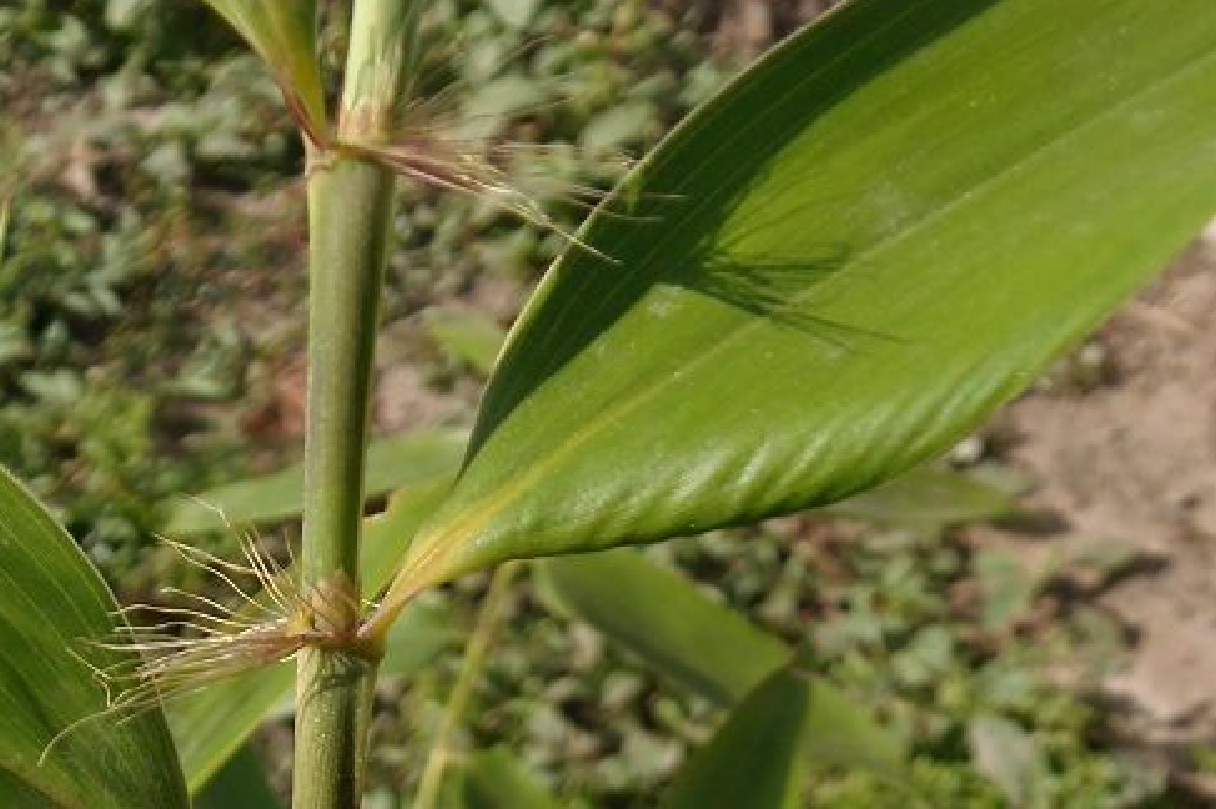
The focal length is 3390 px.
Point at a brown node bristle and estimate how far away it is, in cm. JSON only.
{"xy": [480, 161], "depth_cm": 34.2}
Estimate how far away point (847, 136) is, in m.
0.351
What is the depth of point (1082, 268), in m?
0.345
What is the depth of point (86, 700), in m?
0.358
